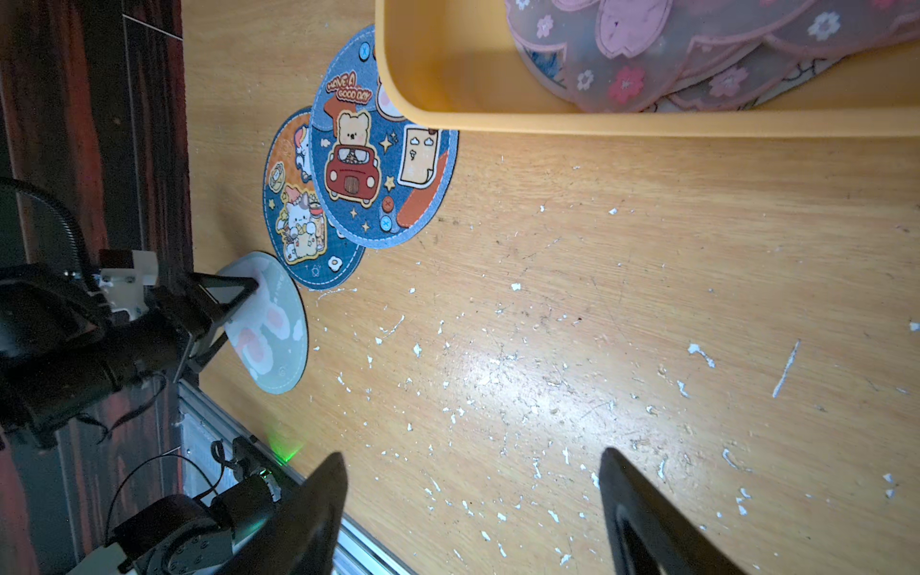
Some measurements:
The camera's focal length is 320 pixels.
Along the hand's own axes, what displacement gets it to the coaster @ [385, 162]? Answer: left by 7.2 cm / up by 5.1 cm / forward by 24.2 cm
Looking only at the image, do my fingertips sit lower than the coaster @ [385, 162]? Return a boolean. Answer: true
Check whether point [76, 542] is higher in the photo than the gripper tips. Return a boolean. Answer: false
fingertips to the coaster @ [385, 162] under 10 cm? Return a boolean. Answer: false
